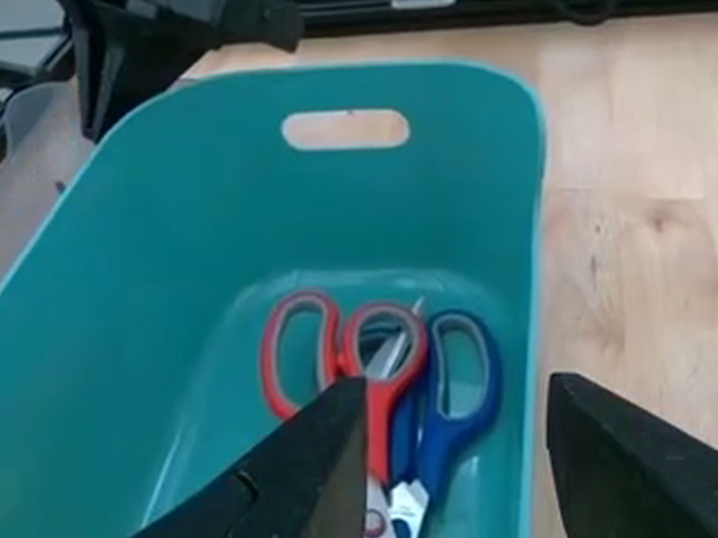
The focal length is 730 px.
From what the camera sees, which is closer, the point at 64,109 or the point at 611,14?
the point at 64,109

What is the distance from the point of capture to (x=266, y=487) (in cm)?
7.1

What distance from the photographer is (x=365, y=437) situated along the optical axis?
3.68 inches

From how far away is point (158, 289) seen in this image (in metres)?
0.34

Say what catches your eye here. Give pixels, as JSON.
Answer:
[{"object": "scissors", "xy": [379, 365]}]

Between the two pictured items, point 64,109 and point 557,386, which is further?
point 64,109

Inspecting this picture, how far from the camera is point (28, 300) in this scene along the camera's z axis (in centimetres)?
27.6

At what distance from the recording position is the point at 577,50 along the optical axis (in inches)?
20.14

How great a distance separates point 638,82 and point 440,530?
32.9cm

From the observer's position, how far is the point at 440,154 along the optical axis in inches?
13.10

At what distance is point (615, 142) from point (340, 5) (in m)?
0.27

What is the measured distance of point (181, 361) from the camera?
35.9 centimetres

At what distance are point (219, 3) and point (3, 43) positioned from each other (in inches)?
116.41

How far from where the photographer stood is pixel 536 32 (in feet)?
1.77

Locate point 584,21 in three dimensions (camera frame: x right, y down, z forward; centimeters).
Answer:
(16.6, -18.3, 53.1)

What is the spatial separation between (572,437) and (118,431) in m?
0.27

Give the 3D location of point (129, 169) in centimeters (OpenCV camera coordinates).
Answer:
(-10.2, -4.4, 32.8)

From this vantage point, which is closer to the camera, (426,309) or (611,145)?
(426,309)
